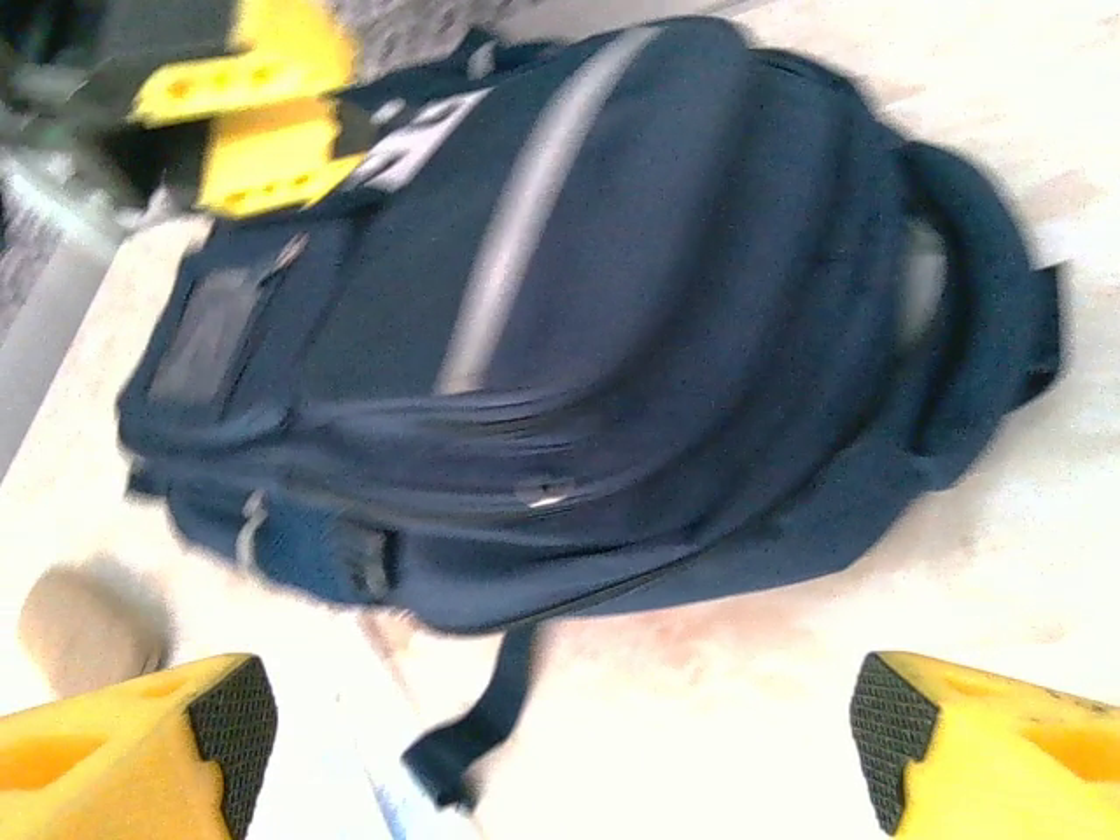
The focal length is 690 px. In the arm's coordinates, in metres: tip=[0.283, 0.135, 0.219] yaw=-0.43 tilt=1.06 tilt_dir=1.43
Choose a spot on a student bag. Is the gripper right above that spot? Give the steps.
Student bag: pixel (648, 315)
Spot straight below the gripper: (818, 780)
Gap right in the picture ≈ -0.004 m
Gap up in the picture ≈ 0.117 m
Picture right, in the arm's axes = (cos(yaw), sin(yaw)) = (cos(-0.43), sin(-0.43)) = (0.909, -0.417)
Picture up, in the arm's axes = (-sin(yaw), cos(yaw)) = (0.417, 0.909)
Move = gap right * picture right + gap up * picture up = -0.004 * (0.909, -0.417) + 0.117 * (0.417, 0.909) = (0.045, 0.108) m
Target = tip + move = (0.283, 0.135) + (0.045, 0.108) = (0.328, 0.243) m
Length of the move = sqrt(0.045^2 + 0.108^2) = 0.117 m
Lined up (within 0.02 m)? 0.117 >= 0.02, so no
